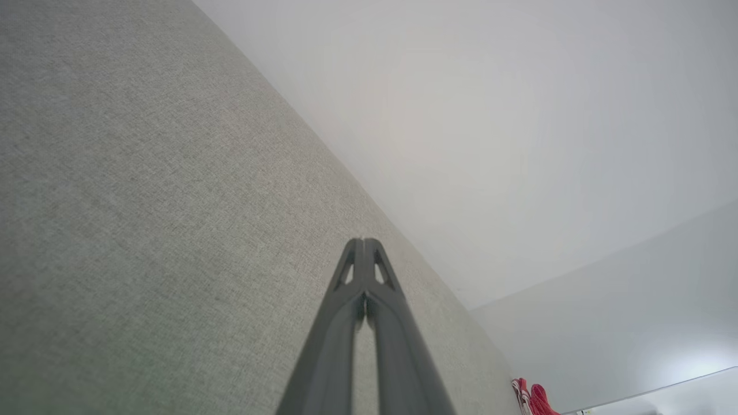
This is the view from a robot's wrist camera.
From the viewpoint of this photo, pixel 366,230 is 361 mm away.
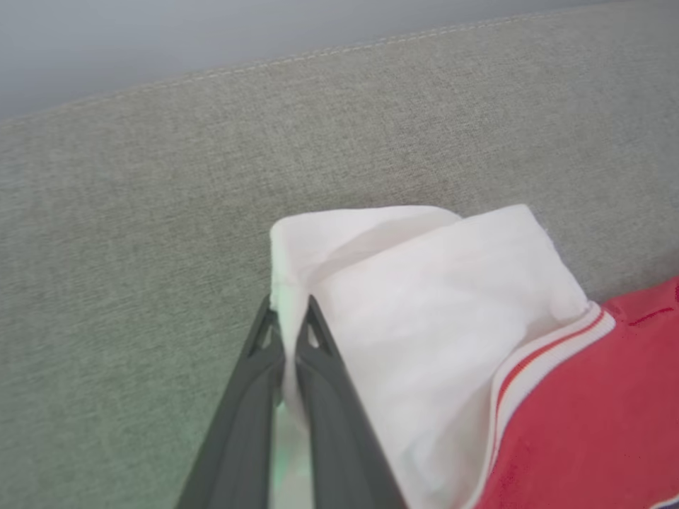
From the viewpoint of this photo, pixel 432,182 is 163 mm away.
